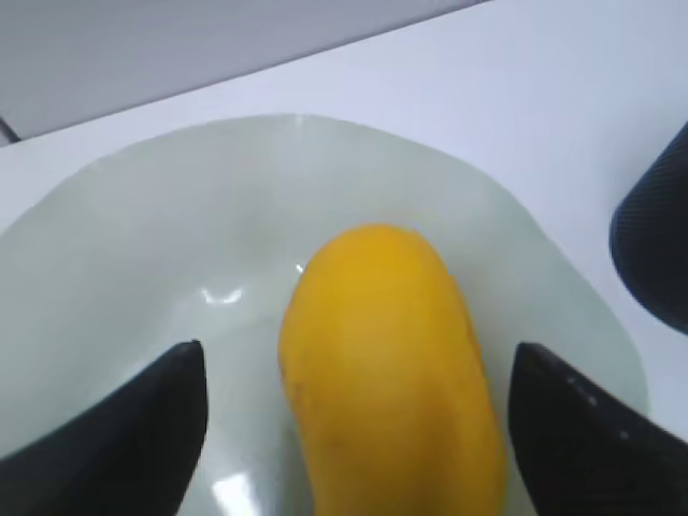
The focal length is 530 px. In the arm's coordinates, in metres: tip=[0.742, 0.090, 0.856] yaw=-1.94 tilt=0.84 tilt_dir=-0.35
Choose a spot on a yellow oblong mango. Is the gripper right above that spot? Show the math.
Yellow oblong mango: at (385, 384)
Going straight down, the gripper lands at: (355, 415)
Offset right in the image ≈ 0.009 m
Offset up in the image ≈ 0.008 m
Image right, in the arm's axes = (cos(yaw), sin(yaw)) = (cos(-1.94), sin(-1.94)) = (-0.361, -0.933)
Image up, in the arm's axes = (-sin(yaw), cos(yaw)) = (0.933, -0.361)
Move = offset right * image right + offset up * image up = 0.009 * (-0.361, -0.933) + 0.008 * (0.933, -0.361) = (0.004, -0.011) m
Goal = tip + move = (0.742, 0.090) + (0.004, -0.011) = (0.746, 0.079) m
Length of the move = sqrt(0.004^2 + (-0.011)^2) = 0.012 m
Lined up (within 0.02 m)? 0.012 < 0.02, so yes
